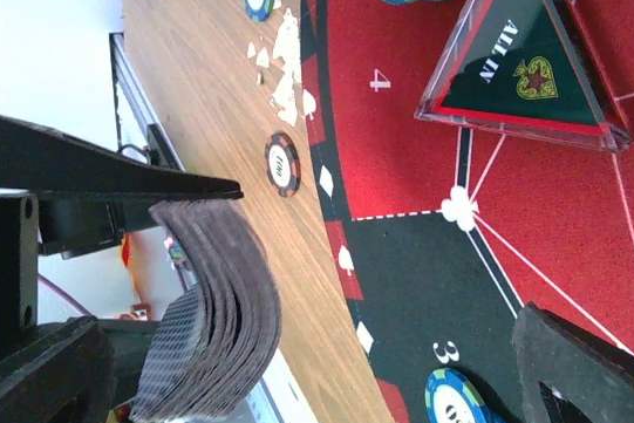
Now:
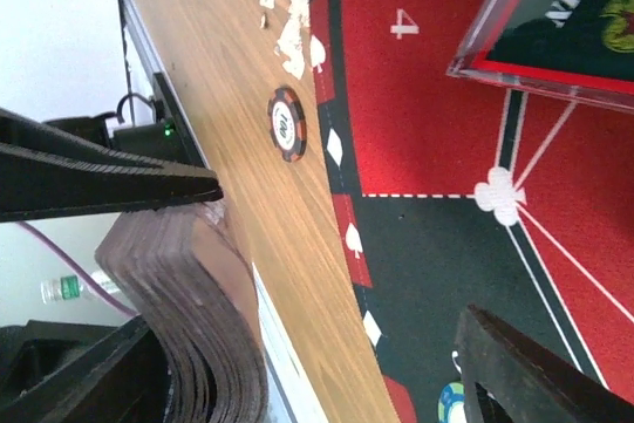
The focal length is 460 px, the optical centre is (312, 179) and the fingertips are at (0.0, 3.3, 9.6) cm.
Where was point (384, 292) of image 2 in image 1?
[374, 301]
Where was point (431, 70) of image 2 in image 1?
[402, 115]
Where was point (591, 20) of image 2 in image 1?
[507, 78]
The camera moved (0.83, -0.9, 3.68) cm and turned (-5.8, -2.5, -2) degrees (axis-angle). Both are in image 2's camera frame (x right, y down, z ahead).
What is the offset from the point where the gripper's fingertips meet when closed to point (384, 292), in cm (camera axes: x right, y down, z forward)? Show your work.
In image 1: (374, 301)
Lens distortion: small
Corrected for the turn = (374, 301) rotated by (5.8, 2.5, 2) degrees = (390, 255)
Parallax in y = 255 - 292 = -37 px
Pixels from centre = 255 - 179 = 76 px
Depth = (focal length * move down - pixels from centre * move ahead) / parallax = (460 * (-0.9) - 76 * 3.68) / (-37) = (-414 - 279.68) / (-37) = -693.68 / (-37) = 18.7 cm
Right of the camera = (x - centre x) * depth / focal length = (384 - 312) * 18.7 / 460 = 2.9 cm
Down from the camera = (y - centre y) * depth / focal length = (292 - 179) * 18.7 / 460 = 4.6 cm
Offset = (right, down, depth) - fingertips = (2.9, 4.6, 18.7) - (0.0, 3.3, 9.6) = (2.9, 1.3, 9.1) cm
Would closing now pinch that exact spot? no
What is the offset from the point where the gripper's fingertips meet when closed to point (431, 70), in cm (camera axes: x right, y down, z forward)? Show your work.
In image 1: (402, 115)
Lens distortion: small
Corrected for the turn = (402, 115) rotated by (5.8, 2.5, 2) degrees = (428, 69)
Parallax in x = 428 - 431 = -3 px, too small to triangulate
Depth by eye ~ 14.1 cm
Right of the camera = (x - centre x) * depth / focal length = (431 - 312) * 14.1 / 460 = 3.6 cm
Down from the camera = (y - centre y) * depth / focal length = (70 - 179) * 14.1 / 460 = -3.3 cm
Offset = (right, down, depth) - fingertips = (3.6, -3.3, 14.1) - (0.0, 3.3, 9.6) = (3.6, -6.6, 4.5) cm
Would closing now pinch that exact spot? no
